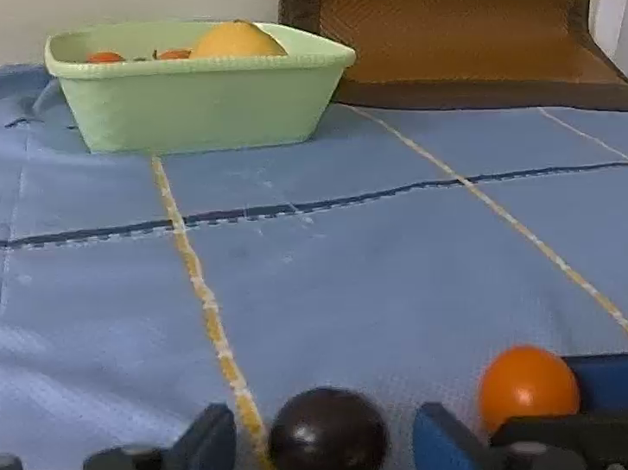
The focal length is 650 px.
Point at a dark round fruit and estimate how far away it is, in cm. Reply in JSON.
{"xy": [329, 441], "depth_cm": 14.3}
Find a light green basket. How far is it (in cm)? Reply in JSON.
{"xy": [152, 106], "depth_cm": 30.9}
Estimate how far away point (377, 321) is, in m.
0.222
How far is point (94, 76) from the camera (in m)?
0.285
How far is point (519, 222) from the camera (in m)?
0.303
